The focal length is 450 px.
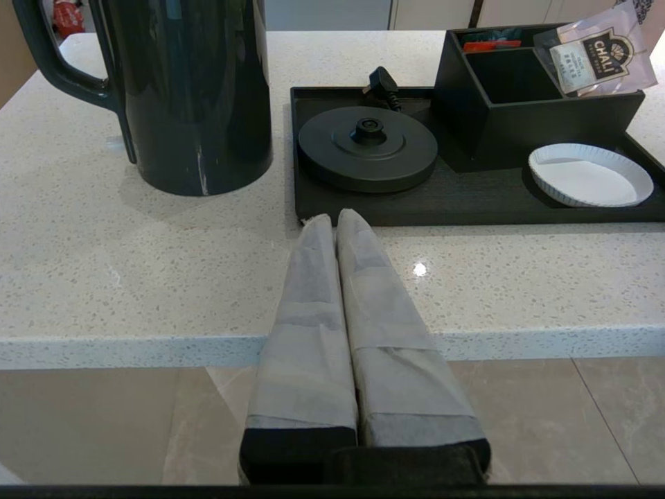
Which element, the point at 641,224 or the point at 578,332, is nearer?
the point at 578,332

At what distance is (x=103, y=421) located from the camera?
2.290 ft

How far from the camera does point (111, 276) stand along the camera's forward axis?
34.9 cm

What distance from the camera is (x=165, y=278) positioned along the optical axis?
0.351 m

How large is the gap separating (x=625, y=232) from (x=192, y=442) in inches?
42.30

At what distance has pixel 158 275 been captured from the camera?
0.353 m

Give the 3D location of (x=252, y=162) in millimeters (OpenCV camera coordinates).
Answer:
(-78, -84, 437)

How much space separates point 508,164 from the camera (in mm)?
493

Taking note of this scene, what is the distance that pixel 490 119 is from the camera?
0.454 metres

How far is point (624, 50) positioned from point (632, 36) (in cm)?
1.5

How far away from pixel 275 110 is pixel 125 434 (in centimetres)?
64.3

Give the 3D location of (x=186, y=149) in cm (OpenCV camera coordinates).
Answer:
(-12.9, -8.8, 39.4)

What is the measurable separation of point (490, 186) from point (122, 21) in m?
0.357

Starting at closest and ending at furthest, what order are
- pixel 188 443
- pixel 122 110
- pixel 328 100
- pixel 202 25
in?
pixel 202 25 → pixel 122 110 → pixel 328 100 → pixel 188 443

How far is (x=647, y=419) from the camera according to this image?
127.3 cm

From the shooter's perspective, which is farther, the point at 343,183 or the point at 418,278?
the point at 343,183

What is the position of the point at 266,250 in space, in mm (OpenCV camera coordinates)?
(-56, 1, 381)

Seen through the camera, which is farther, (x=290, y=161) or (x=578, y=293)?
(x=290, y=161)

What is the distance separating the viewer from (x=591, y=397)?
4.285ft

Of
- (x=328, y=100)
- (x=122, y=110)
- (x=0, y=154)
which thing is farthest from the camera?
(x=328, y=100)

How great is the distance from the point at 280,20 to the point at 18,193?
5.732 feet

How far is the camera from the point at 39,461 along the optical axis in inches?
20.27

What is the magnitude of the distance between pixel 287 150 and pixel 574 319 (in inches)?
12.33
